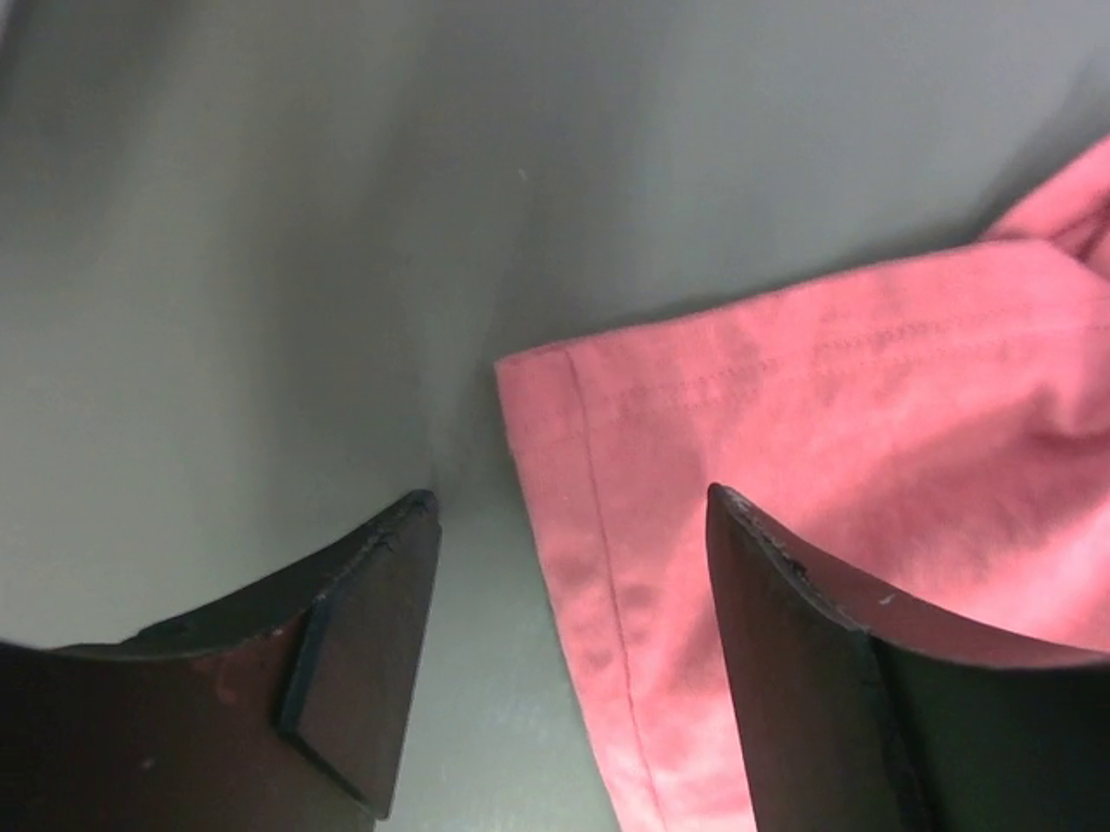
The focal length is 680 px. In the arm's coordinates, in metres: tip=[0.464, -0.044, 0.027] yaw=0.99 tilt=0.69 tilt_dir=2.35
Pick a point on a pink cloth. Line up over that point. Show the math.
Pink cloth: pixel (911, 408)
Spot straight below the gripper: (567, 502)
Offset right in the picture ≈ 0.079 m
Offset up in the picture ≈ 0.020 m
Picture right, in the arm's axes = (cos(yaw), sin(yaw)) = (cos(0.99), sin(0.99)) = (0.549, 0.836)
Picture up, in the arm's axes = (-sin(yaw), cos(yaw)) = (-0.836, 0.549)
Move = offset right × picture right + offset up × picture up = 0.079 × (0.549, 0.836) + 0.020 × (-0.836, 0.549) = (0.027, 0.077) m
Target = tip + move = (0.464, -0.044) + (0.027, 0.077) = (0.491, 0.033) m
Length of the move = √(0.027² + 0.077²) = 0.082 m
Lined up to begin with (within 0.02 m)? 0.082 ≥ 0.02, so no
